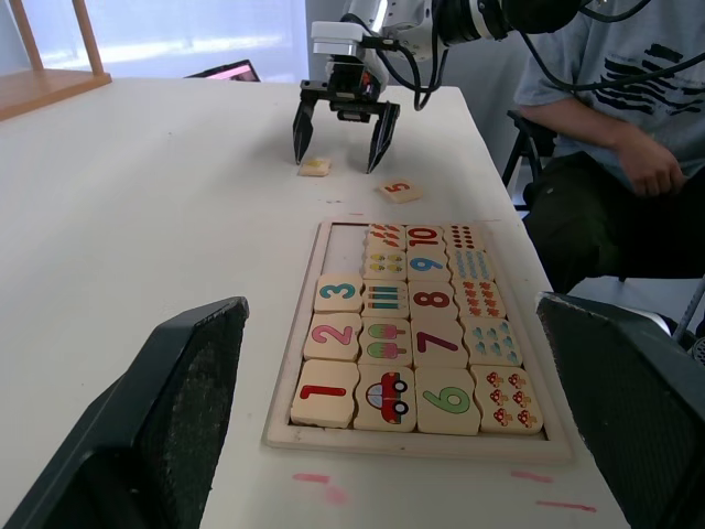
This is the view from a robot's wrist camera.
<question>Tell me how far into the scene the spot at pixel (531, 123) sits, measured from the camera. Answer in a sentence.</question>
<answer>That's 986 mm.</answer>
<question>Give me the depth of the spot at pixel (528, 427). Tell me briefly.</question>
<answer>Close to 192 mm.</answer>
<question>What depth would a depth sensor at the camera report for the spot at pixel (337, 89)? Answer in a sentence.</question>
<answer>It's 435 mm away.</answer>
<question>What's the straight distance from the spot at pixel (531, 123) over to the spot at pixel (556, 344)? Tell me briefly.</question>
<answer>Somewhere around 1021 mm.</answer>
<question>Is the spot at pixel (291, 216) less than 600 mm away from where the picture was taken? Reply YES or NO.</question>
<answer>YES.</answer>
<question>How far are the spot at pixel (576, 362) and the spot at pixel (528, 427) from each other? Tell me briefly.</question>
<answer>Roughly 123 mm.</answer>
